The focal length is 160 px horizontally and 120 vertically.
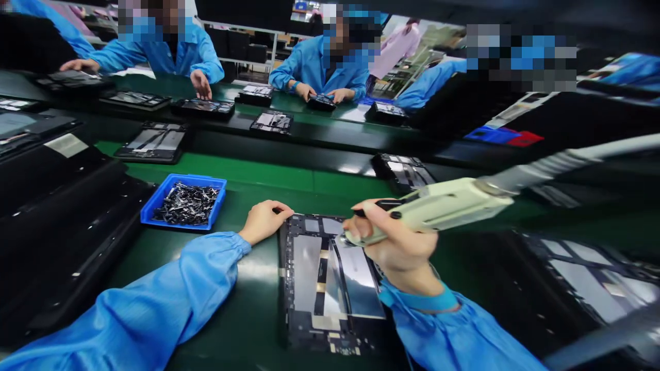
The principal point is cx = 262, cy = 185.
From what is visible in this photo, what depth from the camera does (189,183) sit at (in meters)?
0.360

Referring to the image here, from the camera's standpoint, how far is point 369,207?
0.160 meters

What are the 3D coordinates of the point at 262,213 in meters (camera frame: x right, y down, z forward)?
(0.000, 0.068, 0.293)

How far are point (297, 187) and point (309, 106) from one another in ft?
2.495

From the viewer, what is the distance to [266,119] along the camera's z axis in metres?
0.697

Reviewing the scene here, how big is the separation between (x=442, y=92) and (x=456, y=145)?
0.347m

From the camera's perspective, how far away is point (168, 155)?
1.483 feet

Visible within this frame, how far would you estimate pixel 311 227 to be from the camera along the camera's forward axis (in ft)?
1.077

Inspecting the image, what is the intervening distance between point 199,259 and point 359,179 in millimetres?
510

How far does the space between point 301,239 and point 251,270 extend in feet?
0.373

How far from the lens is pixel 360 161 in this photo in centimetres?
57.2

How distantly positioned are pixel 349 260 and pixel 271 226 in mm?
225

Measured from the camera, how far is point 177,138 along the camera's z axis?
1.693 feet

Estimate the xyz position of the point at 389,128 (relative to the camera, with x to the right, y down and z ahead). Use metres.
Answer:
(0.669, -0.401, 0.859)

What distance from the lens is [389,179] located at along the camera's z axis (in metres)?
0.512

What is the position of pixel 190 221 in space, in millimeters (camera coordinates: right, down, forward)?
(-136, 90, 308)

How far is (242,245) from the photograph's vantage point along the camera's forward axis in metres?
0.246
